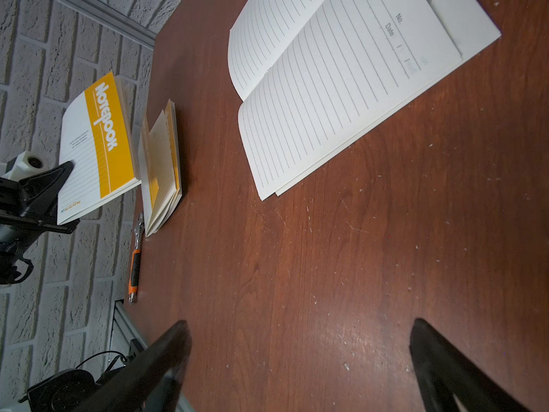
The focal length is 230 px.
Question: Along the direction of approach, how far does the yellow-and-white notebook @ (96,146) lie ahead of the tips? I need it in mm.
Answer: About 291 mm along the axis.

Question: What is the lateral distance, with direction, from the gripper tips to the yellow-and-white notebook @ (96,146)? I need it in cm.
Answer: Something like 32.4 cm left.

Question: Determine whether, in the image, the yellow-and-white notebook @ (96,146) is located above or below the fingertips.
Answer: The yellow-and-white notebook @ (96,146) appears above the fingertips in the image.

